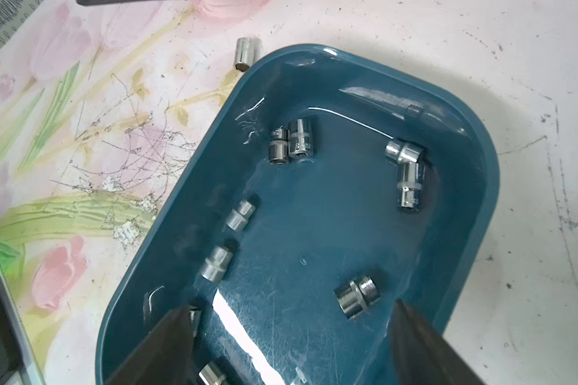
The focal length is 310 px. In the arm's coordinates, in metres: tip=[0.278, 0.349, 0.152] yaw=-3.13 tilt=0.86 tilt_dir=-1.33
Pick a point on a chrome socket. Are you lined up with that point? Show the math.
Chrome socket: at (358, 295)
Where the gripper would land if it went straight down: (337, 298)
Error right in the image ≈ 0.014 m
Error up in the image ≈ 0.003 m
Image right, in the arm's axes = (cos(yaw), sin(yaw)) = (cos(-3.13), sin(-3.13)) = (-1.000, -0.012)
Image up, in the arm's axes = (-sin(yaw), cos(yaw)) = (0.012, -1.000)
Move = error right × image right + error up × image up = 0.014 × (-1.000, -0.012) + 0.003 × (0.012, -1.000) = (-0.014, -0.003) m
Goal = tip + move = (0.278, 0.349) + (-0.014, -0.003) = (0.264, 0.346) m
Distance to move = √((-0.014)² + (-0.003)²) = 0.014 m
Lined up (within 0.02 m)? 0.014 < 0.02, so yes
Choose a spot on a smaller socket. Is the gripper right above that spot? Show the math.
Smaller socket: at (213, 378)
Where the gripper would land if it went straight down: (337, 298)
Error right in the image ≈ -0.088 m
Error up in the image ≈ -0.048 m
Image right, in the arm's axes = (cos(yaw), sin(yaw)) = (cos(-3.13), sin(-3.13)) = (-1.000, -0.012)
Image up, in the arm's axes = (-sin(yaw), cos(yaw)) = (0.012, -1.000)
Move = error right × image right + error up × image up = -0.088 × (-1.000, -0.012) + (-0.048) × (0.012, -1.000) = (0.087, 0.049) m
Goal = tip + move = (0.278, 0.349) + (0.087, 0.049) = (0.365, 0.398) m
Distance to move = √(0.087² + 0.049²) = 0.100 m
Lined up (within 0.02 m)? 0.100 ≥ 0.02, so no
